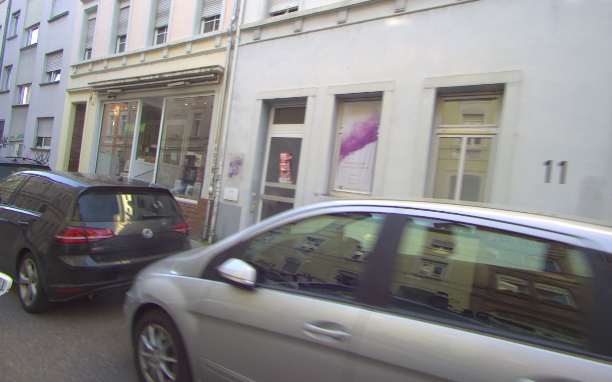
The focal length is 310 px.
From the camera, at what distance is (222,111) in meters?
7.47

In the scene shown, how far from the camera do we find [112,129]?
1114 cm

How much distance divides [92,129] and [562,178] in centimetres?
1286

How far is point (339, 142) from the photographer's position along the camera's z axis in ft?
20.3

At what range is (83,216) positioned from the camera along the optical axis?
3.21 m

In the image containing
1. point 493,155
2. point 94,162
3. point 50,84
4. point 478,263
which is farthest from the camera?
point 50,84

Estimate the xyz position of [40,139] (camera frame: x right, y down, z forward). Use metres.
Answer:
(-11.50, -2.48, 13.55)

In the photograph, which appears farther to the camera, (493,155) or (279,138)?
(279,138)

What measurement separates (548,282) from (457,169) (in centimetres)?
353

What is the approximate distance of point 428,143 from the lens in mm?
5057

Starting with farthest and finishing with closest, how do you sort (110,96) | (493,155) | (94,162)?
(94,162) > (110,96) > (493,155)

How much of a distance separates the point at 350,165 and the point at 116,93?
8424 millimetres

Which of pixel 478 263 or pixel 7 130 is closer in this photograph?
pixel 478 263

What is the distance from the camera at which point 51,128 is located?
1287cm

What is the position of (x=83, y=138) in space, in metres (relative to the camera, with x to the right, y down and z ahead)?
(-7.89, -2.06, 11.06)

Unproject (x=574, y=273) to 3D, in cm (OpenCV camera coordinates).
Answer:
(173, 46, 203)

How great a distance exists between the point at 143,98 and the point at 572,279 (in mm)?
10464

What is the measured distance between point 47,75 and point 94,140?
232 inches

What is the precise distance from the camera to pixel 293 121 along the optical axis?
697 centimetres

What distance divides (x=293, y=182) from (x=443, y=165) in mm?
2994

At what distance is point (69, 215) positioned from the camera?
319 centimetres

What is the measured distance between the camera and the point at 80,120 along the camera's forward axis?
12.1 metres
